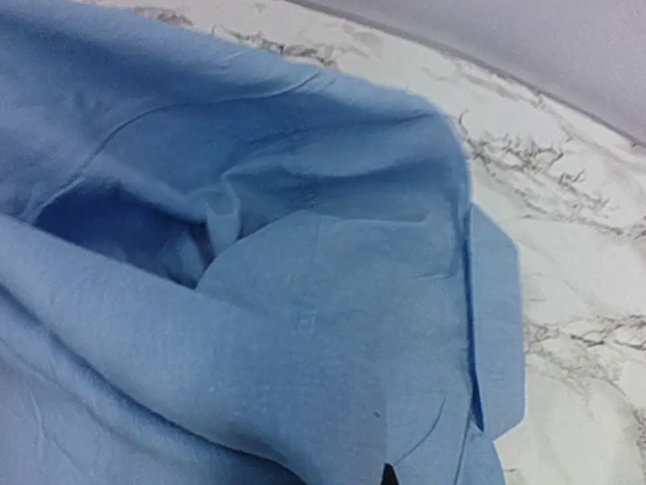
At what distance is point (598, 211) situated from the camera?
0.328 meters

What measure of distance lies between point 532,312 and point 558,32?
25.5 centimetres

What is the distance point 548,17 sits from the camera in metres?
0.340

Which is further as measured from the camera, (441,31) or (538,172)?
(441,31)

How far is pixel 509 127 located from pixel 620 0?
0.507ft

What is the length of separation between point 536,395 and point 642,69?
31.1cm

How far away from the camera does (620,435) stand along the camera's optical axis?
0.246 m

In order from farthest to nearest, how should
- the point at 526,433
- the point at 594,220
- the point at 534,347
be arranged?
1. the point at 594,220
2. the point at 534,347
3. the point at 526,433

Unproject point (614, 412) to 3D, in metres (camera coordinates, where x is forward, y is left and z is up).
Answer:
(0.253, -0.198, -0.114)

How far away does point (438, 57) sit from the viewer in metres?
0.388

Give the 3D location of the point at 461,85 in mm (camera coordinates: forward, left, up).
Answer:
(373, -120, 137)

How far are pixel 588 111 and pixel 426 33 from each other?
176 millimetres

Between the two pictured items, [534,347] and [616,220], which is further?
[616,220]

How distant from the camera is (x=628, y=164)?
1.171 ft

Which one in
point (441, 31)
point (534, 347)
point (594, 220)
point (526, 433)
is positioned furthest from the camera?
point (441, 31)

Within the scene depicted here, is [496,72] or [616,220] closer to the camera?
[616,220]

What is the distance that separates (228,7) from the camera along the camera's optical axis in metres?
0.399

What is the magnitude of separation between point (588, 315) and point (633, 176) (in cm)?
16.2

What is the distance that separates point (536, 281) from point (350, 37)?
0.863 feet

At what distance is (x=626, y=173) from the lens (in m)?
0.351

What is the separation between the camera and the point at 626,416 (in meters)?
0.252

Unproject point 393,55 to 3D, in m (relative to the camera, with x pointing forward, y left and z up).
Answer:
(0.383, -0.062, 0.167)

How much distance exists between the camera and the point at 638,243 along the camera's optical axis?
1.045ft
